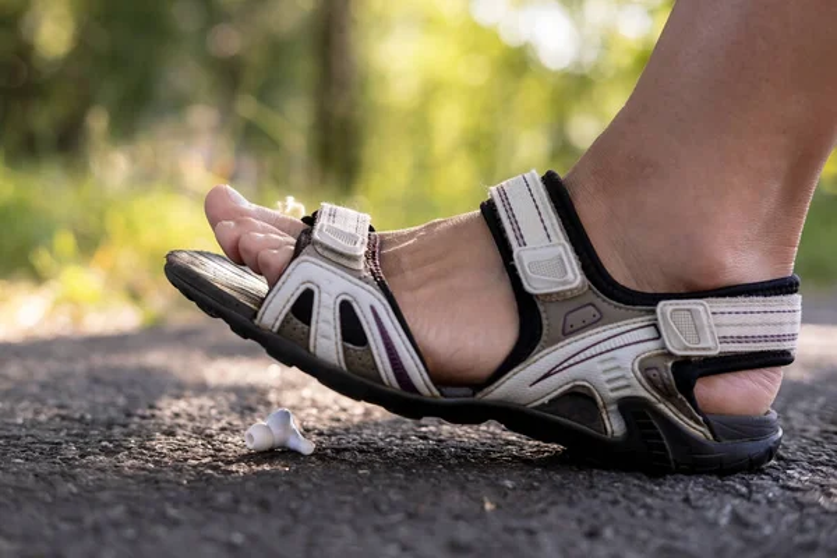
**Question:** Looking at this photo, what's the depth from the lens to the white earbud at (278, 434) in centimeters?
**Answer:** Roughly 57.9 cm.

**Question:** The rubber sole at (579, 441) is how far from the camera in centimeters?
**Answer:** The depth is 55.6 cm.

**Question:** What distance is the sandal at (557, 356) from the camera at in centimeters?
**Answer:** Roughly 55.1 cm.

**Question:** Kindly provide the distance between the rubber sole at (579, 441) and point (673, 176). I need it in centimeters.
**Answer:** About 11.7 cm apart.

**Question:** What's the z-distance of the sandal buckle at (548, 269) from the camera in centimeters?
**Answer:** It's 55.5 cm away.

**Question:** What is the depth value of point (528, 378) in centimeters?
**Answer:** It's roughly 55.0 cm from the lens.

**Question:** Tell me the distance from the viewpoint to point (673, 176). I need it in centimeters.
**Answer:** About 56.1 cm.

